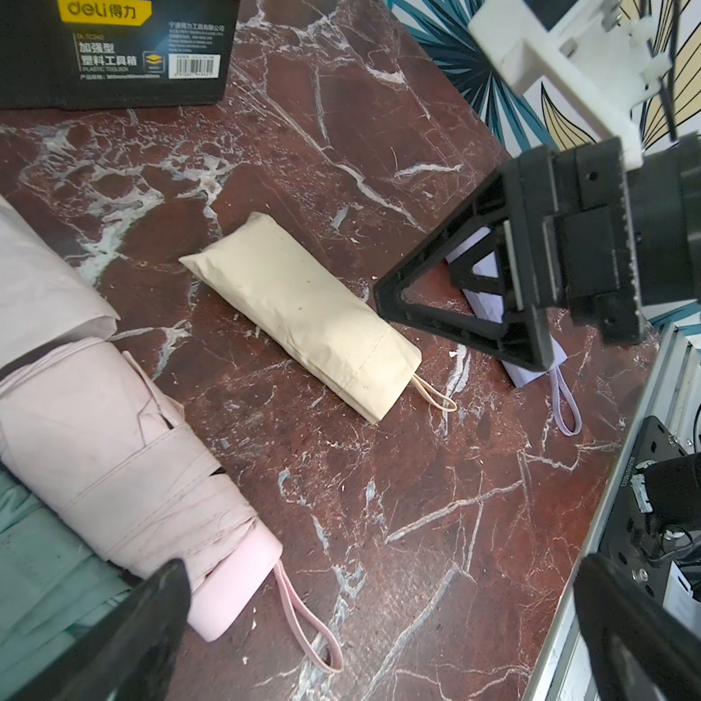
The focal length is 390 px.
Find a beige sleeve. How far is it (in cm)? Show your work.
Location: (303, 309)
Endpoints: (223, 238), (399, 395)
Size in pixels = √((399 - 223)² + (395 - 238)²) = 236 px
Actual size ≈ 15.8 cm
Depth = focal length × actual size / size in pixels = 390 × 15.8 / 236 = 26.1 cm
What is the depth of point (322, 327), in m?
0.274
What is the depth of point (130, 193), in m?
0.293
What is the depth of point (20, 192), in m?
0.258
